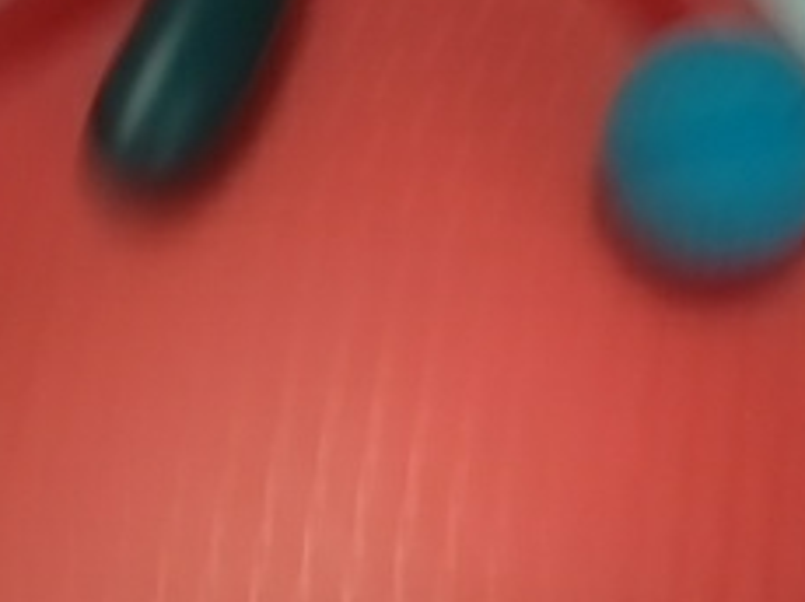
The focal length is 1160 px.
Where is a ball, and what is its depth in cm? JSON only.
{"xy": [719, 127], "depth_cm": 18.5}
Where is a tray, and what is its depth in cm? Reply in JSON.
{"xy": [278, 547], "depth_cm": 20.7}
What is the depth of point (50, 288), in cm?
21.5
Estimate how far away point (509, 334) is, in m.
0.216
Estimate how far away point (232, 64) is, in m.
0.209
